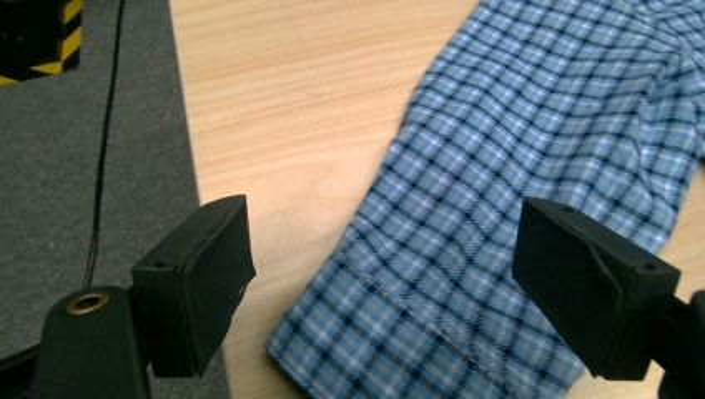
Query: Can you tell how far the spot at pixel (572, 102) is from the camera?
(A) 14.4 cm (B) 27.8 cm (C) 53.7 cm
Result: (A)
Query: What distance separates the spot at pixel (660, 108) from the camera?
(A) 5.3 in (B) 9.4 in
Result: (A)
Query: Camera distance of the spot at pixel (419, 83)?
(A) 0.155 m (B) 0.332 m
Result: (A)
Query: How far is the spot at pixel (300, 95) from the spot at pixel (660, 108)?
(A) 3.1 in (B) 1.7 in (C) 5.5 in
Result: (C)
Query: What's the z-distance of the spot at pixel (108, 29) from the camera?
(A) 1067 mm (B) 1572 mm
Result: (A)
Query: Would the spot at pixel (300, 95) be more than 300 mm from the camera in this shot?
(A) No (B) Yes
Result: (A)
